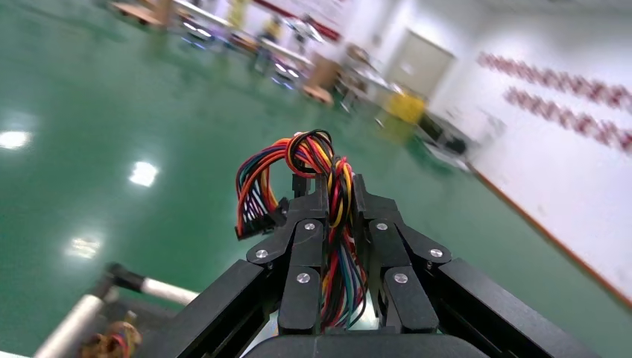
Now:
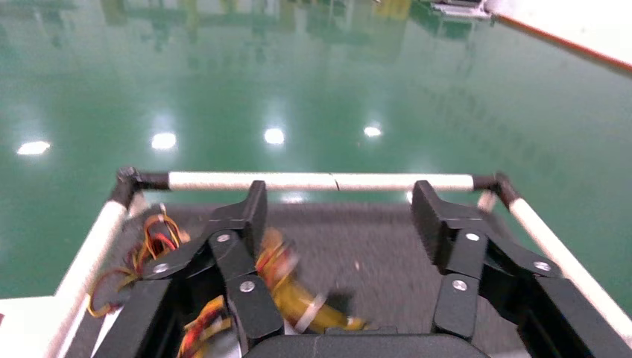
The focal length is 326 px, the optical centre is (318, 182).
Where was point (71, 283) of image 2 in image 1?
out of view
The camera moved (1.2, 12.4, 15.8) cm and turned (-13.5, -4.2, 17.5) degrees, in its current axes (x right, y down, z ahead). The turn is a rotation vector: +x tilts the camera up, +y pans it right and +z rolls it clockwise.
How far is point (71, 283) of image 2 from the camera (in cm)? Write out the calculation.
In image 1: out of view, so can't triangulate
Depth by eye ~ 37.8 cm
